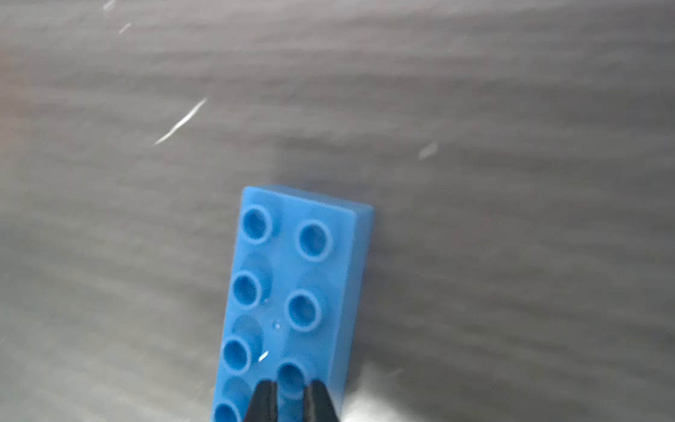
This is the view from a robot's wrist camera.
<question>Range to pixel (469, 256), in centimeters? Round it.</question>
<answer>11 cm</answer>
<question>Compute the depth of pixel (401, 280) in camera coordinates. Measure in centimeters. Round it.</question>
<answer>11 cm</answer>
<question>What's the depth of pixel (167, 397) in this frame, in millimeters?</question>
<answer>144 mm</answer>
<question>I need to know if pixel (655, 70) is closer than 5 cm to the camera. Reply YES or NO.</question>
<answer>NO</answer>
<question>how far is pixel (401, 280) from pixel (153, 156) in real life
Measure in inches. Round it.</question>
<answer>4 in</answer>
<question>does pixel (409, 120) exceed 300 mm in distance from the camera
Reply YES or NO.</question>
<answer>NO</answer>
